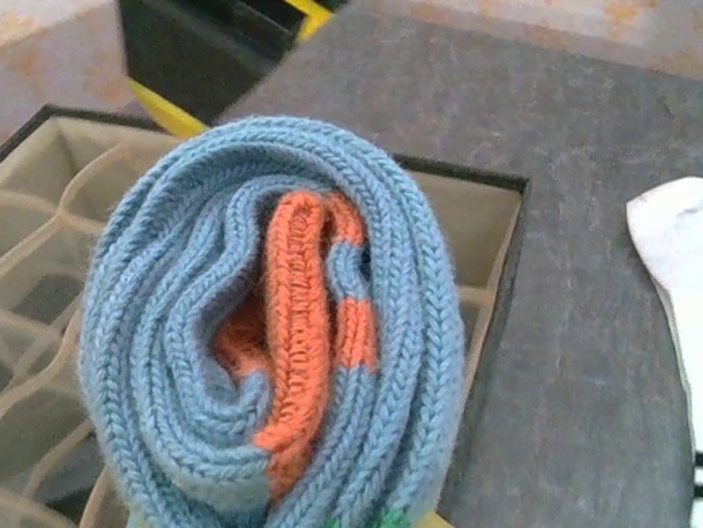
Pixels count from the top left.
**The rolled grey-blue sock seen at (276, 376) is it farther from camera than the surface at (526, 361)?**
No.

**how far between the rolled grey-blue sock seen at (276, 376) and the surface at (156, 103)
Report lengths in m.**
0.18

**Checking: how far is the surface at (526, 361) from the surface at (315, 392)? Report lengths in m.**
0.34

